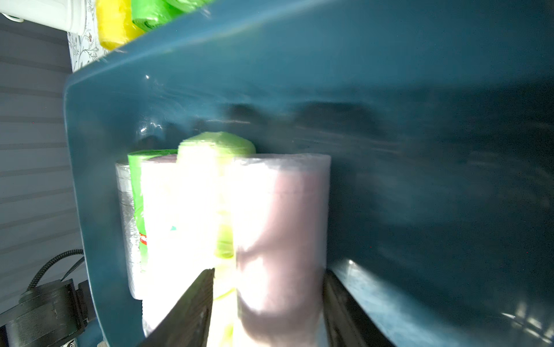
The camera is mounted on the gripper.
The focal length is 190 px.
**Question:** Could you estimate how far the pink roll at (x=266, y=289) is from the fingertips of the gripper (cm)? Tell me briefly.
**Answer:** Measured at the fingertips, my distance to the pink roll at (x=266, y=289) is 1.6 centimetres.

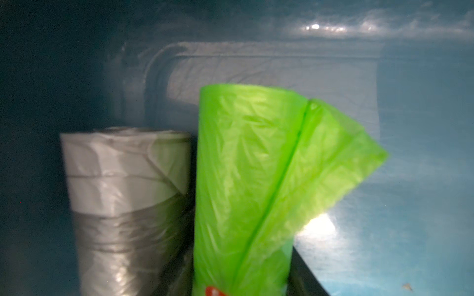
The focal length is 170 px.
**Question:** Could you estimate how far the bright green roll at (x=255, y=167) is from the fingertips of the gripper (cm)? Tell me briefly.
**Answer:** Measured at the fingertips, my distance to the bright green roll at (x=255, y=167) is 6.2 centimetres.

